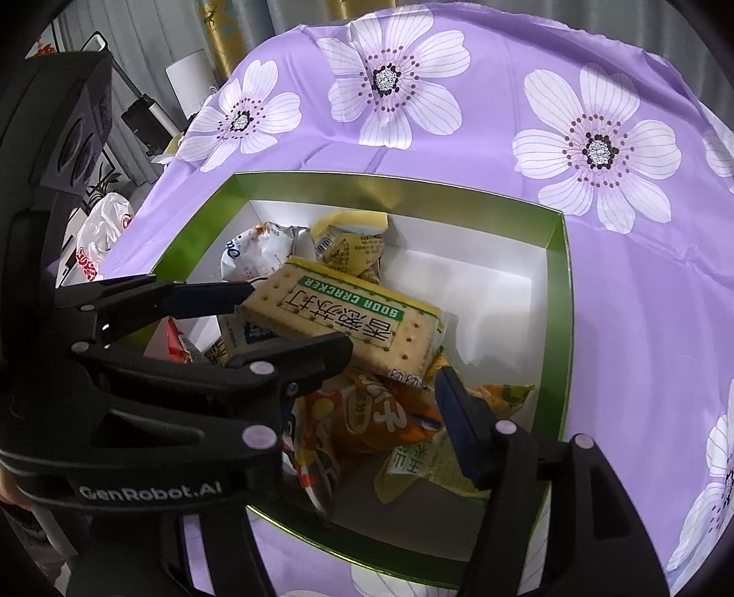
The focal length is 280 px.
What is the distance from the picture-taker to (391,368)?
0.13 m

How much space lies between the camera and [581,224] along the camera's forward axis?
220 millimetres

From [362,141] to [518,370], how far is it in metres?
0.38

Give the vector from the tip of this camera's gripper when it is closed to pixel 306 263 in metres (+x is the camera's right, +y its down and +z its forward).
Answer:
(-0.040, -0.059, 0.044)

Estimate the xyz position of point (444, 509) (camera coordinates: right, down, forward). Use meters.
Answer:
(0.042, 0.117, 0.121)

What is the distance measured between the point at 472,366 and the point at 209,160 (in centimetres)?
50.5

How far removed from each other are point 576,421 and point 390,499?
0.13 meters

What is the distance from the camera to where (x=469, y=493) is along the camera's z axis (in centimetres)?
10.2

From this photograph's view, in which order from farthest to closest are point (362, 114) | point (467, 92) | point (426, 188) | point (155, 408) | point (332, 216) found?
point (362, 114) → point (467, 92) → point (332, 216) → point (426, 188) → point (155, 408)

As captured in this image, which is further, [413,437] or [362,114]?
[362,114]

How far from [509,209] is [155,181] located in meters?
2.24

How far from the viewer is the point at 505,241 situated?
180mm

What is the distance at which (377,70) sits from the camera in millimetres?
298

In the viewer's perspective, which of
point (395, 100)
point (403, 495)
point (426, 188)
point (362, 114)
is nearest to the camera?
point (403, 495)

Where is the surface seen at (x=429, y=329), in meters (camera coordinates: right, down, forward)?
(0.033, 0.016, 0.149)

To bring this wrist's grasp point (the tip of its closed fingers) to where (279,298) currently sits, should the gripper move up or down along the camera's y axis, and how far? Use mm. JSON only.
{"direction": "up", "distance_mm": 37}

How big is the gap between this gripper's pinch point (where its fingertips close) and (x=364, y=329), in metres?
0.03

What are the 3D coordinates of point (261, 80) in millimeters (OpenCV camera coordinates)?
(-194, -398, 367)

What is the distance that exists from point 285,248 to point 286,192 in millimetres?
61

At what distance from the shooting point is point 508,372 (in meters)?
0.17

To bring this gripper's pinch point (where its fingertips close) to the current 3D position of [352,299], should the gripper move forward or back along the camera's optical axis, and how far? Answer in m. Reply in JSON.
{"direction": "forward", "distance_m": 0.027}

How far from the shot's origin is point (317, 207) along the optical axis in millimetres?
226

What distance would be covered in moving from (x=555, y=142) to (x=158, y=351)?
1.568 ft

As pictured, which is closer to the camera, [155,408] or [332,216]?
[155,408]

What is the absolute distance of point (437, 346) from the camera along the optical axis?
6.15 inches

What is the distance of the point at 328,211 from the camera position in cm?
22.6

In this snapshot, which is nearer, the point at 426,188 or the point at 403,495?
the point at 403,495
